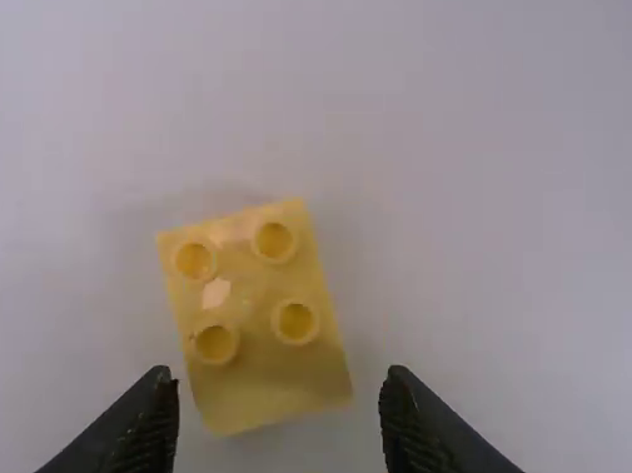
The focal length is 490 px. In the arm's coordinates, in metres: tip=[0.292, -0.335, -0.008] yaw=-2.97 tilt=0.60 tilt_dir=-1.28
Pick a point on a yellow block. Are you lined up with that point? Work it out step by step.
Yellow block: pixel (253, 309)
Spot straight below the gripper: (275, 393)
Gap right in the image ~ -0.003 m
Gap up in the image ~ 0.016 m
Image right, in the arm's axes = (cos(yaw), sin(yaw)) = (cos(-2.97), sin(-2.97)) = (-0.985, -0.171)
Image up, in the arm's axes = (-sin(yaw), cos(yaw)) = (0.171, -0.985)
Move = gap right * image right + gap up * image up = -0.003 * (-0.985, -0.171) + 0.016 * (0.171, -0.985) = (0.006, -0.015) m
New position = tip + move = (0.292, -0.335) + (0.006, -0.015) = (0.298, -0.350) m
Length of the move = sqrt(0.006**2 + (-0.015)**2) = 0.016 m
Lined up (within 0.02 m)? 0.016 < 0.02, so yes
